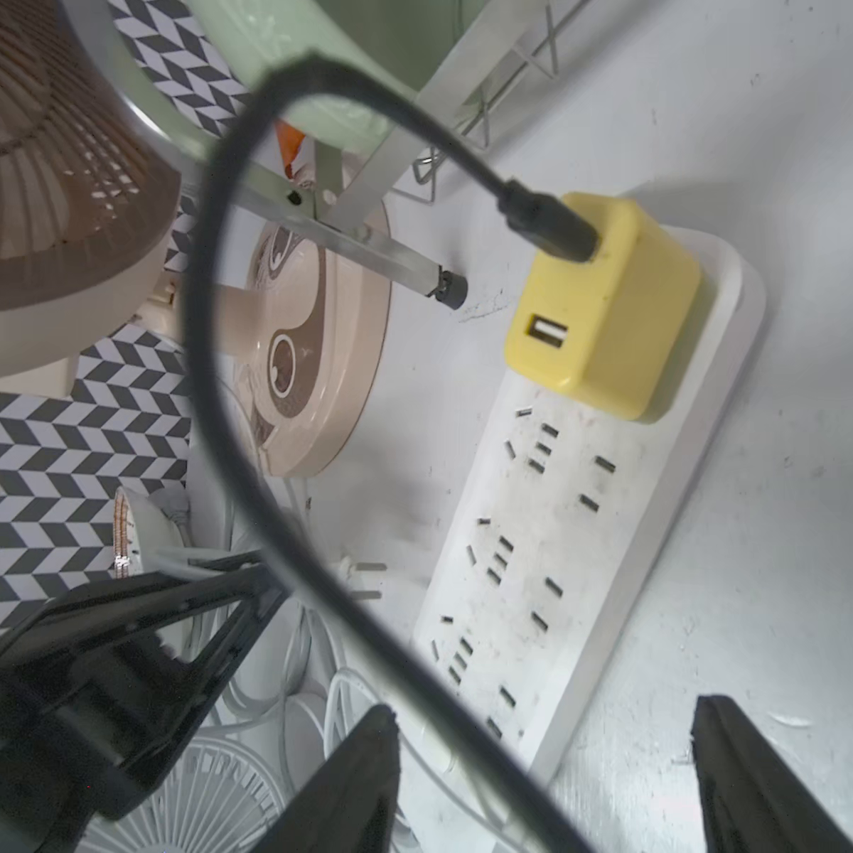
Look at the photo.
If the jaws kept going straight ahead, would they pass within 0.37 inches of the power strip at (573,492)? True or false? false
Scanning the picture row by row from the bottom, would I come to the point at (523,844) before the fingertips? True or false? true
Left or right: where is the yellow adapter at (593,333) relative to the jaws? right
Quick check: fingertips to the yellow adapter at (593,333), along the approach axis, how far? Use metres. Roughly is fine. around 0.04 metres
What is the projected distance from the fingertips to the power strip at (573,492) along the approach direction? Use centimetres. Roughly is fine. around 6 centimetres
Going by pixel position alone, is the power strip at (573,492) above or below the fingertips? above
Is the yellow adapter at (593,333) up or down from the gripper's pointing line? up
